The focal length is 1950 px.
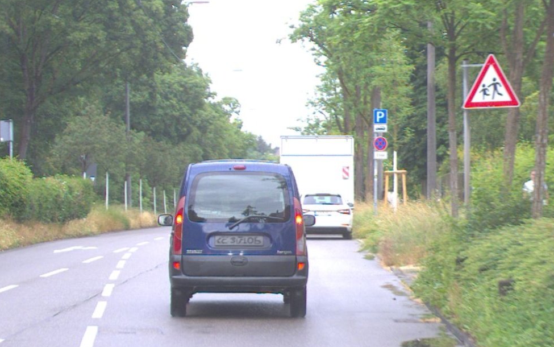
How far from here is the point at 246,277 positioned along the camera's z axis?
21939 millimetres

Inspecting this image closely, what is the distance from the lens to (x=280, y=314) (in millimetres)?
22799

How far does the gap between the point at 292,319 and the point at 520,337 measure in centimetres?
579

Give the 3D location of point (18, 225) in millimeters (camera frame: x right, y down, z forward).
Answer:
(-6672, 1342, 50725)

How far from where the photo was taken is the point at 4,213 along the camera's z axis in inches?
1981

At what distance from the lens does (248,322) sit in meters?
21.5

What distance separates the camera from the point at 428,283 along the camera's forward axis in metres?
28.6

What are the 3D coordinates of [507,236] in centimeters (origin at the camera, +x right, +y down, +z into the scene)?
(279, 75, 2350)

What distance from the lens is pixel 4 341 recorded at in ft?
62.9

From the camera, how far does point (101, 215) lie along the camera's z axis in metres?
71.1

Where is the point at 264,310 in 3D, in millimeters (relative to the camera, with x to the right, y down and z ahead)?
(-153, 1645, 23582)

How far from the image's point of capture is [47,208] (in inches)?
2292

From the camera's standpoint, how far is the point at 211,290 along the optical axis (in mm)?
22376

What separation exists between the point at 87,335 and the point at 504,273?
4.64 metres
